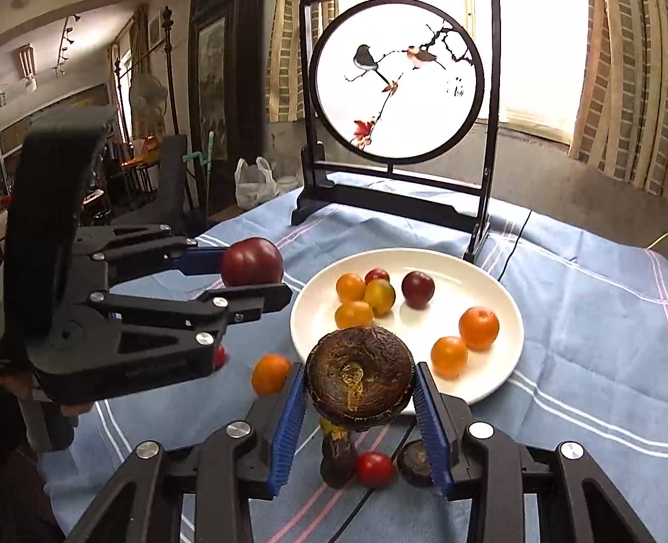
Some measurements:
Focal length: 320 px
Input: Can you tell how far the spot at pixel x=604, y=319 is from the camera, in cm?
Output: The spot at pixel x=604, y=319 sits about 31.7cm away.
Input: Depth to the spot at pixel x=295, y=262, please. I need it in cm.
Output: That's 48.2cm.
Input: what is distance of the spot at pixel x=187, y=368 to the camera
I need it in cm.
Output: It's roughly 11.1cm from the lens.
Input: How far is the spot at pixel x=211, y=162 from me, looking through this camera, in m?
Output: Depth: 1.741m.
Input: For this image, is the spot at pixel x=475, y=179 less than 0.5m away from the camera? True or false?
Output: False
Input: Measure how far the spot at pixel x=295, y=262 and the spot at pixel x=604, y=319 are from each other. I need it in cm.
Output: That's roughly 47.3cm.
